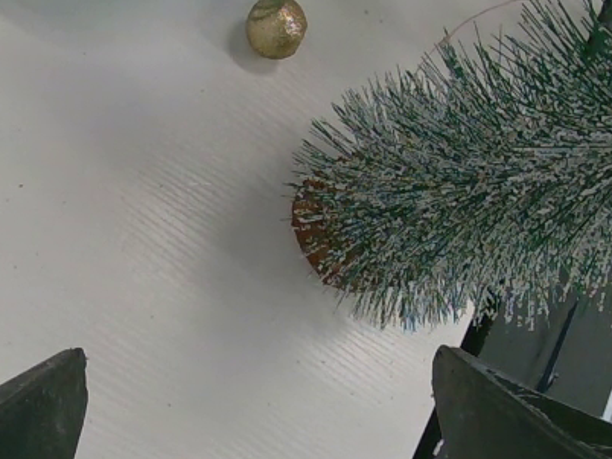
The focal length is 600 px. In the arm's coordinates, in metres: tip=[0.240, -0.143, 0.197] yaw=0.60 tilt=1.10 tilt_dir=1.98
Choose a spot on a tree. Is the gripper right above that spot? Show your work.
Tree: pixel (562, 156)
Going straight down, the gripper lands at: (142, 384)
Gap right in the picture ≈ 0.109 m
Gap up in the picture ≈ 0.071 m
Picture right, in the arm's axes = (cos(yaw), sin(yaw)) = (cos(0.60), sin(0.60)) = (0.825, 0.565)
Picture up, in the arm's axes = (-sin(yaw), cos(yaw)) = (-0.565, 0.825)
Move = gap right × picture right + gap up × picture up = 0.109 × (0.825, 0.565) + 0.071 × (-0.565, 0.825) = (0.050, 0.120) m
Goal = tip + move = (0.240, -0.143) + (0.050, 0.120) = (0.290, -0.023) m
Length of the move = √(0.050² + 0.120²) = 0.130 m
Lined up (within 0.02 m)? 0.130 ≥ 0.02, so no
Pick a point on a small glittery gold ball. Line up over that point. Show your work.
Small glittery gold ball: pixel (276, 20)
Going straight down, the gripper lands at: (142, 384)
Gap right in the picture ≈ 0.067 m
Gap up in the picture ≈ 0.213 m
Picture right, in the arm's axes = (cos(yaw), sin(yaw)) = (cos(0.60), sin(0.60)) = (0.825, 0.565)
Picture up, in the arm's axes = (-sin(yaw), cos(yaw)) = (-0.565, 0.825)
Move = gap right × picture right + gap up × picture up = 0.067 × (0.825, 0.565) + 0.213 × (-0.565, 0.825) = (-0.065, 0.214) m
Goal = tip + move = (0.240, -0.143) + (-0.065, 0.214) = (0.175, 0.071) m
Length of the move = √((-0.065)² + 0.214²) = 0.224 m
Already lined up (within 0.02 m)? 0.224 ≥ 0.02, so no
